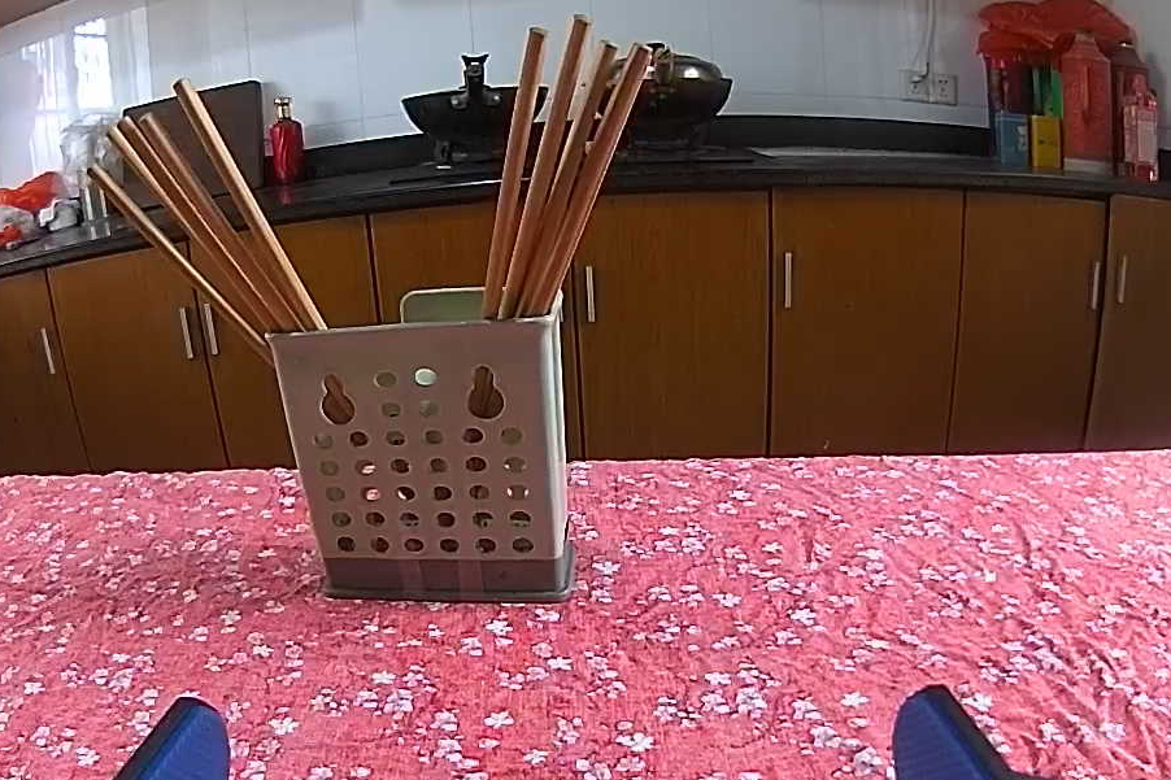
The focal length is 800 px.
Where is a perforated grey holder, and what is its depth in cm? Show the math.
Position in the image: (438, 484)
Endpoints: (414, 293), (430, 600)
Span in pixels = √((430 - 414)² + (600 - 293)²) = 307 px
Physical span ≈ 15.5 cm
Depth = focal length · physical span / span in pixels = 800 · 15.5 / 307 = 40.4 cm
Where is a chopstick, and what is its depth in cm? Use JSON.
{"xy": [517, 144], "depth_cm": 27.3}
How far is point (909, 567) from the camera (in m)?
0.40
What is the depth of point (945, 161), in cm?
161.9
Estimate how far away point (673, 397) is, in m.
1.56
